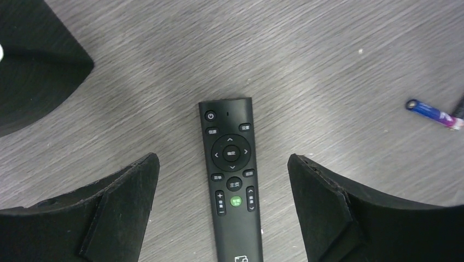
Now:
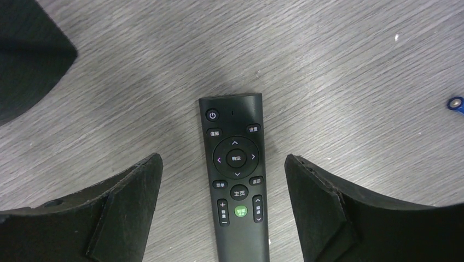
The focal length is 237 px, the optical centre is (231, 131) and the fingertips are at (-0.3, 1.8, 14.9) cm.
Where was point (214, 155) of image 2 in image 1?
[212, 151]
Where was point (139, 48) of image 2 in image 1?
[147, 60]
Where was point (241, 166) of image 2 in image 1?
[236, 160]
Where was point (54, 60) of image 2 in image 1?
[73, 70]
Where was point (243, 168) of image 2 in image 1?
[238, 162]
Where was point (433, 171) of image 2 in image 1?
[399, 164]
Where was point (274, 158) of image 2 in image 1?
[264, 154]
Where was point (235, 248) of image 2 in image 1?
[231, 236]
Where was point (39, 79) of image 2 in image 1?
[58, 86]
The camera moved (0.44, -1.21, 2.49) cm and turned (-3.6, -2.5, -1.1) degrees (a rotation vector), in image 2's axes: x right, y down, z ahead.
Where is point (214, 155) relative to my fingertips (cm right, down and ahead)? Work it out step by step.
Match in image 1: (212, 151)
Lens distortion: small
With the camera's turn undone = (212, 151) rotated by (3.6, 2.5, 1.1) degrees = (222, 136)
Shift in y = 136 − 155 = -19 px
Pixels from centre = 136 − 131 = 5 px
Depth = (focal length × move down − pixels from centre × move ahead) ÷ shift = (237 × (-1.21) − 5 × 2.49) ÷ (-19) = (-286.77 − 12.45) ÷ (-19) = -299.22 ÷ (-19) = 15.7 cm
Right of the camera = (x − centre x) × depth ÷ focal length = (214 − 231) × 15.7 ÷ 237 = -1.1 cm
Down from the camera = (y − centre y) × depth ÷ focal length = (155 − 131) × 15.7 ÷ 237 = 1.6 cm
Offset = (right, down, depth) − fingertips = (-1.1, 1.6, 15.7) − (-0.3, 1.8, 14.9) = (-0.8, -0.2, 0.8) cm
Between the fingers? maybe
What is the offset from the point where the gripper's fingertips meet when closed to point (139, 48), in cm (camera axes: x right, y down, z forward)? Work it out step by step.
Match in image 1: (147, 60)
Lens distortion: small
With the camera's turn undone = (147, 60) rotated by (3.6, 2.5, 1.1) degrees = (158, 43)
Shift in x = 158 − 139 = 19 px
Pixels from centre = 158 − 231 = -73 px
Depth = (focal length × move right − pixels from centre × move ahead) ÷ shift = (237 × 0.44 − (-73) × 2.49) ÷ 19 = (104.28 − (-181.77)) ÷ 19 = 286.05 ÷ 19 = 15.1 cm
Right of the camera = (x − centre x) × depth ÷ focal length = (139 − 231) × 15.1 ÷ 237 = -5.9 cm
Down from the camera = (y − centre y) × depth ÷ focal length = (48 − 131) × 15.1 ÷ 237 = -5.3 cm
Offset = (right, down, depth) − fingertips = (-5.9, -5.3, 15.1) − (-0.3, 1.8, 14.9) = (-5.6, -7.1, 0.2) cm
Between the fingers? no
